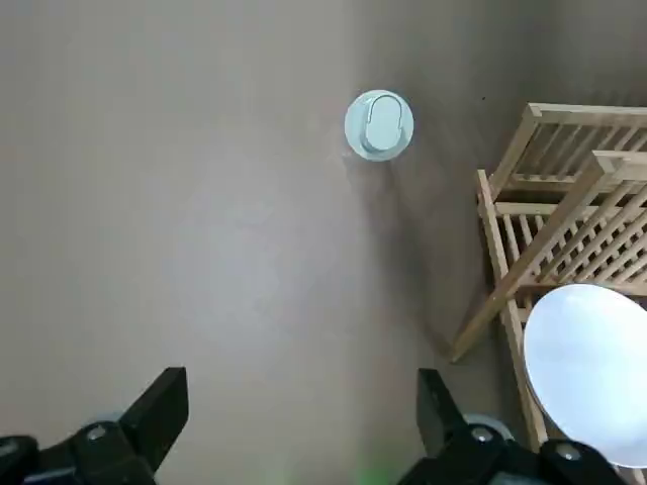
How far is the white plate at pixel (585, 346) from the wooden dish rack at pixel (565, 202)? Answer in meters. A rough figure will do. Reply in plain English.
The distance is about 0.19m.
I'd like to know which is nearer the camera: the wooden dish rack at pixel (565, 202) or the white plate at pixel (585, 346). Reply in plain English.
The wooden dish rack is in front.
